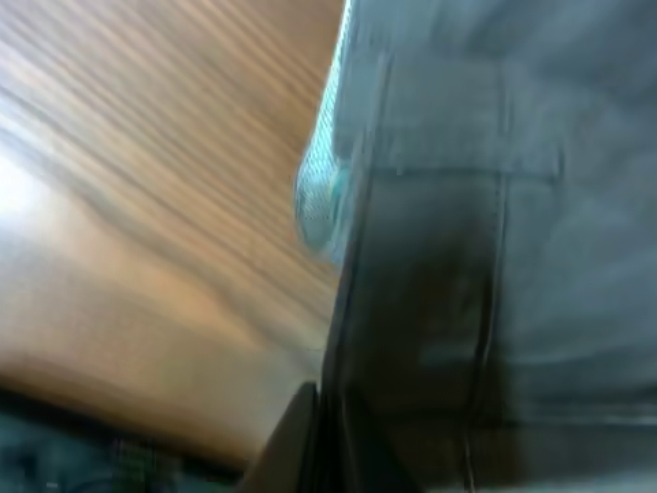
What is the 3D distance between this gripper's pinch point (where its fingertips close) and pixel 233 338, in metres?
0.173

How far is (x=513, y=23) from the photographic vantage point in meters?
0.204

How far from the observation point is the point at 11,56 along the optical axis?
0.178 meters

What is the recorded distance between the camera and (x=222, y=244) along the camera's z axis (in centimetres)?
23.1

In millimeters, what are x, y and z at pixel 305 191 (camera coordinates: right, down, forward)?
(-11, -28, 225)

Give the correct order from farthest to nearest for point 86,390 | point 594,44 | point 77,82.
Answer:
1. point 86,390
2. point 594,44
3. point 77,82

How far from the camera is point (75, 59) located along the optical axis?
0.598 feet

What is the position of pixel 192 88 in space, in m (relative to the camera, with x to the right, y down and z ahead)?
(-0.060, -0.069, 0.195)

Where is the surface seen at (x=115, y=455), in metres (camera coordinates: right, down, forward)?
(-0.121, 0.119, 0.251)

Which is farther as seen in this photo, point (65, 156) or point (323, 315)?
point (323, 315)

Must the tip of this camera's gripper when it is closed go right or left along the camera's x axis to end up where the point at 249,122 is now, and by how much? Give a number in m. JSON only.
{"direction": "left", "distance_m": 0.036}

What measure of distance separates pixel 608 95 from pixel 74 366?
321mm

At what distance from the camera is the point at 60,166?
0.654 ft

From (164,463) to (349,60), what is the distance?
0.250 meters

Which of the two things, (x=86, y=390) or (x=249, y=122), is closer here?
(x=249, y=122)

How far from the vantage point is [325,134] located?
214mm

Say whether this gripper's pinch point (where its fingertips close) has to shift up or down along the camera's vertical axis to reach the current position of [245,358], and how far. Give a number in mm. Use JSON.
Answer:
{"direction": "down", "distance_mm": 33}

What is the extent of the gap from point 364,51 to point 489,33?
5.9cm

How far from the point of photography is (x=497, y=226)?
243mm

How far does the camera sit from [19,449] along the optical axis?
228mm

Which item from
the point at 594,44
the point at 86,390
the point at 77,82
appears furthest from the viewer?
the point at 86,390

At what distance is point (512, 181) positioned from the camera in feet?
0.775

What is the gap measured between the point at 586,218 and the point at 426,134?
0.363 ft

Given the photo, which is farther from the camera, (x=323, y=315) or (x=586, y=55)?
(x=323, y=315)

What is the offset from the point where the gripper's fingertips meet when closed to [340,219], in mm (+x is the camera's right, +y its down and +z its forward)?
(6, -48, 136)

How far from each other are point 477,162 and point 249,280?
136 mm

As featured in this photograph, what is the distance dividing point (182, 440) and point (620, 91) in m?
0.325
